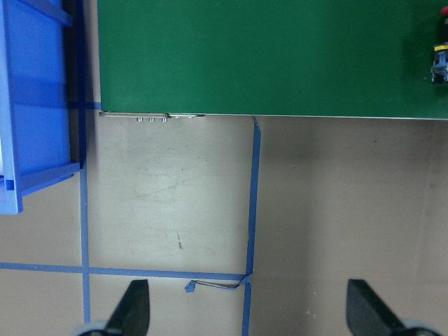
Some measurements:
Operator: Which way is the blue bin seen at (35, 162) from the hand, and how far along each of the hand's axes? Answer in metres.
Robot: Left by 0.227 m; up by 0.042 m; forward by 0.206 m.
